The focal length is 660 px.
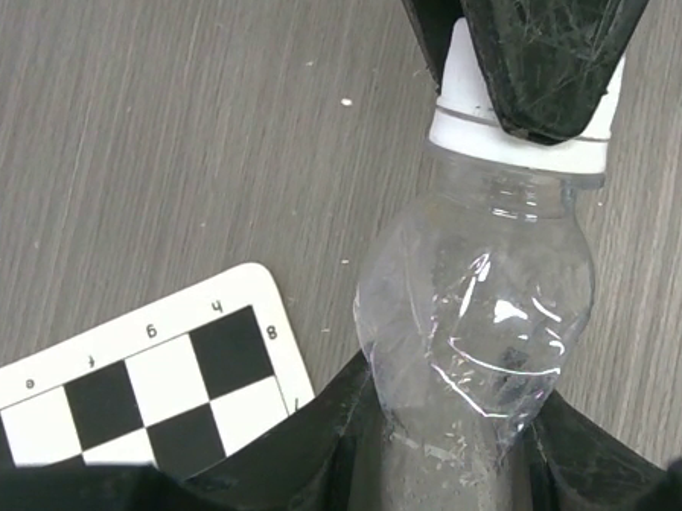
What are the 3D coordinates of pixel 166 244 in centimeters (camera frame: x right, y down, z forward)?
(-8.7, -0.5, 35.7)

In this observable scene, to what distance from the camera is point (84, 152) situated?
380mm

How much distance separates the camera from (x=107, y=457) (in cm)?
35.0

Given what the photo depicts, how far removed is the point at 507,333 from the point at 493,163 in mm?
27

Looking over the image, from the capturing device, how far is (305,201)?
33.7cm

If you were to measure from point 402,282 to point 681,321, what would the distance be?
219mm

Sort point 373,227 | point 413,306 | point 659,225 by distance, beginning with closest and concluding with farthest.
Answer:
point 413,306, point 659,225, point 373,227

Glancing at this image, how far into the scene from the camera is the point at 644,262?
0.924 ft

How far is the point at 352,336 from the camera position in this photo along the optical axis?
32.0cm

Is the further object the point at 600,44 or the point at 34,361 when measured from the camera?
the point at 34,361

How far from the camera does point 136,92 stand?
0.38m

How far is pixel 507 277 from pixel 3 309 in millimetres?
348

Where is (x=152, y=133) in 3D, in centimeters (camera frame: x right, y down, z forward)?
(-9.6, -6.4, 36.9)

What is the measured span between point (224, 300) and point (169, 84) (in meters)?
0.12

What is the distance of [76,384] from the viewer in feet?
1.19

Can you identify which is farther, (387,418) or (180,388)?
(180,388)

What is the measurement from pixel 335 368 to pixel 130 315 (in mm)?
112

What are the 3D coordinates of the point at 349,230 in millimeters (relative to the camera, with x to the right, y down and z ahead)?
(5, -12, 328)

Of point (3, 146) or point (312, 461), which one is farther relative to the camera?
point (3, 146)

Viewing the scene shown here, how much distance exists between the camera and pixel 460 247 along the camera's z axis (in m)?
0.10

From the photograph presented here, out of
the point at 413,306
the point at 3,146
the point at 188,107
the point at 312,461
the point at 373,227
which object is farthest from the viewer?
the point at 3,146

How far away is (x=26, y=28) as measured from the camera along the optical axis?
1.319 feet

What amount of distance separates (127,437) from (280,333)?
9.6 centimetres
